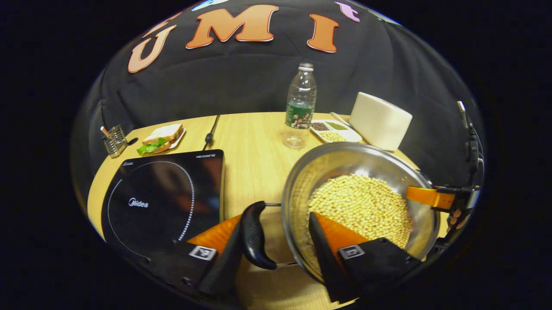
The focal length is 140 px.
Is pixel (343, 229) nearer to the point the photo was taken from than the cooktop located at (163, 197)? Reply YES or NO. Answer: YES
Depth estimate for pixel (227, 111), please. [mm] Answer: 532 mm
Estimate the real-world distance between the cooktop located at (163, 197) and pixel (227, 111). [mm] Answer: 487 mm
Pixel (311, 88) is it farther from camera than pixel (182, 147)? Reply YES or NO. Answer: NO
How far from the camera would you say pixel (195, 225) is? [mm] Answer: 119 mm
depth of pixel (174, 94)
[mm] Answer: 409 mm
